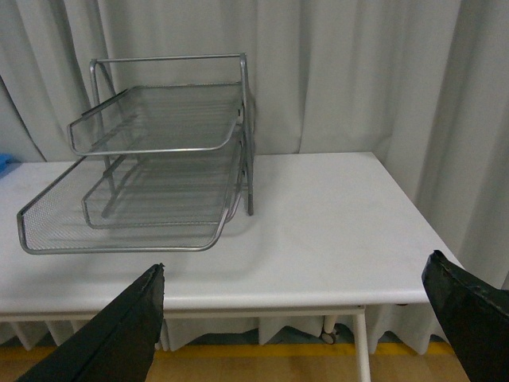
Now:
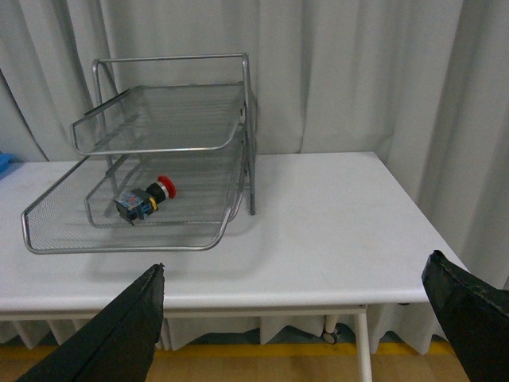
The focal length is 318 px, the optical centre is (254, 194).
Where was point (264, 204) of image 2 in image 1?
[262, 205]
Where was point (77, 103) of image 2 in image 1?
[75, 104]
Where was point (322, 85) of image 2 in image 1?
[320, 85]
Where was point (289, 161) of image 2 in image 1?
[287, 161]
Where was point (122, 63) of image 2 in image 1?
[120, 63]
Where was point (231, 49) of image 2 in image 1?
[229, 49]
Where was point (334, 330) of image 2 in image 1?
[333, 330]
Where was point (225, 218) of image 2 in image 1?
[222, 218]
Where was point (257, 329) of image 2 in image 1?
[255, 330]
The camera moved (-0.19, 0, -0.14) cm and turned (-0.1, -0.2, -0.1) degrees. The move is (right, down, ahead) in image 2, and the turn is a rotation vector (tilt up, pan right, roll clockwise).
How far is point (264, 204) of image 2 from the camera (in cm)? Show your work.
In image 1: (262, 205)
Lens distortion: small
With the camera's turn undone = (262, 205) rotated by (0.1, 0.2, 0.1) degrees = (263, 204)
Shift in x = 263 − 264 = -1 px, too small to triangulate
Estimated depth ≈ 61.9 cm
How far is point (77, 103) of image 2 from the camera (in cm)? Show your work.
In image 1: (75, 104)
Lens distortion: small
With the camera's turn undone = (75, 104) rotated by (0.1, 0.2, 0.1) degrees = (77, 103)
Shift in x = 77 − 77 = 0 px, too small to triangulate
Estimated depth ≈ 70.7 cm
